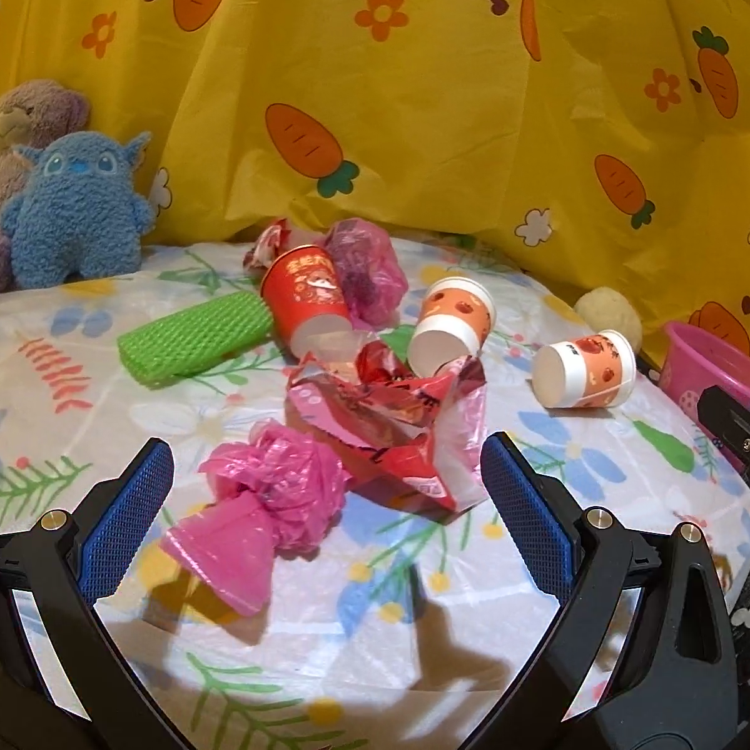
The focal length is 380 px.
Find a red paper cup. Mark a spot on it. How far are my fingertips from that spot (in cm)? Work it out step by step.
Where the fingertips would meet: at (326, 435), depth ≈ 13.1 cm
Red paper cup: at (302, 294), depth ≈ 29.1 cm
Forward = object depth - fingertip depth = 29.1 - 13.1 = 16.0 cm
Right of the fingertips ≈ -1.9 cm
Down from the fingertips ≈ -6.7 cm
Straight-line distance = sqrt(forward^2 + right^2 + down^2) = sqrt(16.0^2 + (-1.9)^2 + (-6.7)^2) = 17.4 cm
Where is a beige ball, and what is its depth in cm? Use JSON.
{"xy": [601, 308], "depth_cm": 48.6}
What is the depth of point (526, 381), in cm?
31.4
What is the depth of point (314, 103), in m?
0.463
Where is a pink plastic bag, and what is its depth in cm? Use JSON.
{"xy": [278, 488], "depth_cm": 14.6}
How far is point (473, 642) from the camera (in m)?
0.119
